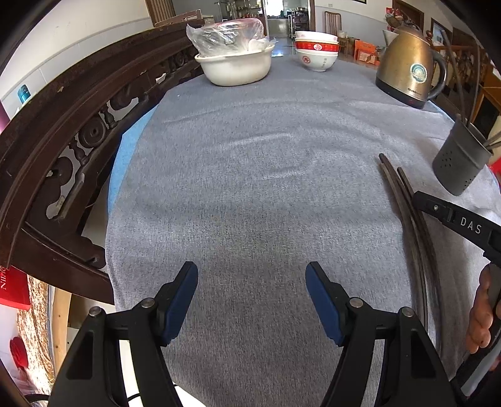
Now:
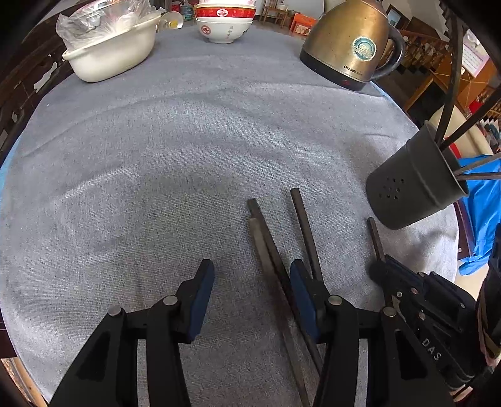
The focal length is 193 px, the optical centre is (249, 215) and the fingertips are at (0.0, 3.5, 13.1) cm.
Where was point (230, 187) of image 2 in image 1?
[357, 151]
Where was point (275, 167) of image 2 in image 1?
[379, 145]
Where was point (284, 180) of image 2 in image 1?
[385, 152]
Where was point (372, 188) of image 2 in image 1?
[436, 165]
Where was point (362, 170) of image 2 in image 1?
[428, 156]
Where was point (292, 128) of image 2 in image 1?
[383, 127]
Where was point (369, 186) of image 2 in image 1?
[434, 165]
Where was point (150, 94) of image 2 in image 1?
[286, 98]
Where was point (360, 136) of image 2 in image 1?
[424, 137]
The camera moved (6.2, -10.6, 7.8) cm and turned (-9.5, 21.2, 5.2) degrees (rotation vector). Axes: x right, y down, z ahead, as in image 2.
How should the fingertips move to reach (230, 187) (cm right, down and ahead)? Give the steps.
Same point in image 1: (357, 151)
Lens distortion: too large to triangulate
Estimated depth ≈ 15.1 cm
Right of the camera = (x − centre x) × depth ÷ focal length = (230 − 249) × 15.1 ÷ 193 = -1.5 cm
Down from the camera = (y − centre y) × depth ÷ focal length = (187 − 215) × 15.1 ÷ 193 = -2.2 cm
Offset = (right, down, depth) − fingertips = (-1.5, -2.2, 15.1) − (0.0, 3.5, 13.1) = (-1.5, -5.7, 2.0) cm
Would the fingertips close on that exact spot? no
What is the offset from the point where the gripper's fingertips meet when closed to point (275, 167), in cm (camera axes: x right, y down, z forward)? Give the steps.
Same point in image 1: (379, 145)
Lens distortion: too large to triangulate
Estimated depth ≈ 16.6 cm
Right of the camera ≈ 2.3 cm
Down from the camera ≈ -4.3 cm
Offset = (right, down, depth) − fingertips = (2.3, -4.3, 16.6) − (0.0, 3.5, 13.1) = (2.3, -7.8, 3.5) cm
Would the fingertips close on that exact spot? no
